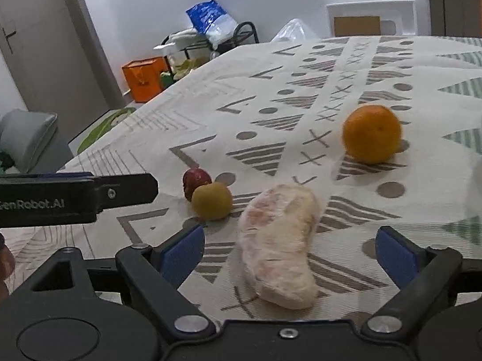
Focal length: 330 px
Question: how wide the orange near (371,128) is? In cm, please. A rough figure will do.
Answer: Approximately 4 cm.

Question: Width of the green fruit near (212,200) please. In cm, please. A rough figure will do.
Answer: Approximately 3 cm.

Question: How far apart are the dark fruit near (194,176) and the orange near (371,128) in real space, point to point? In cm, please. A rough figure will do.
Answer: Approximately 13 cm.

